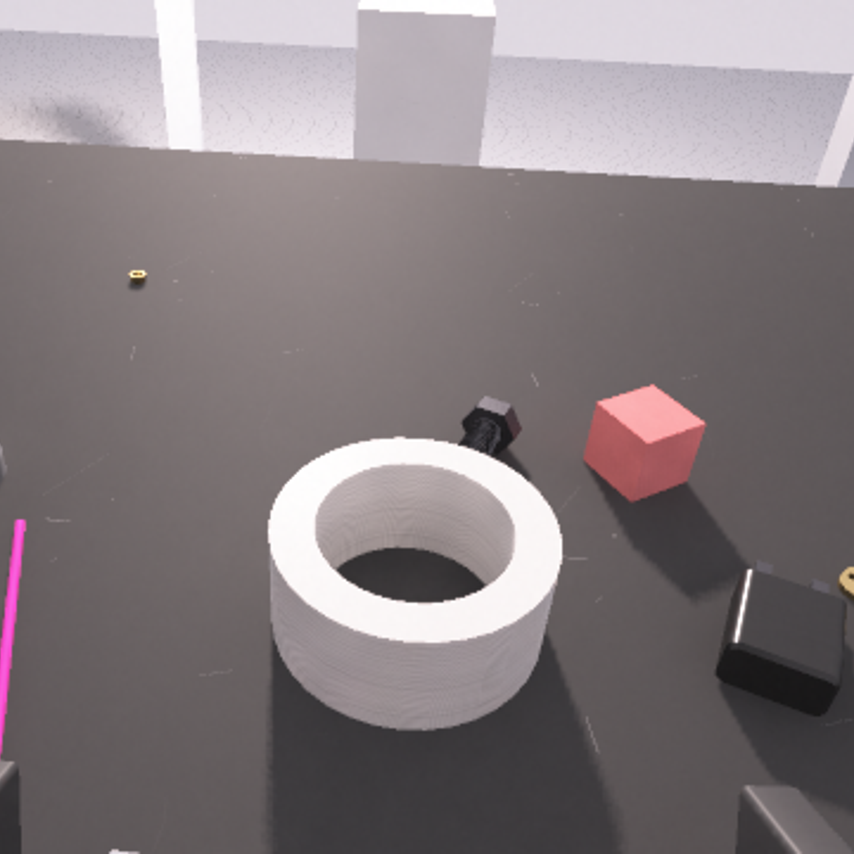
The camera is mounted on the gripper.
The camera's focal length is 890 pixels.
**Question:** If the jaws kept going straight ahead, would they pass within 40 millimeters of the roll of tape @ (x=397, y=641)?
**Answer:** yep

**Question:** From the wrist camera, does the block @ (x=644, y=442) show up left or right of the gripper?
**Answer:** right

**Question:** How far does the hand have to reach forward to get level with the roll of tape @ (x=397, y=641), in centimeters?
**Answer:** 15.5 centimeters

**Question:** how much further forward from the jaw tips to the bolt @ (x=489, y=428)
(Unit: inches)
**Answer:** 12.0 inches

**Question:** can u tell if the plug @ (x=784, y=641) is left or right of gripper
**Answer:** right

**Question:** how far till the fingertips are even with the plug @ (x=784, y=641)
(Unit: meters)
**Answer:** 0.194 meters

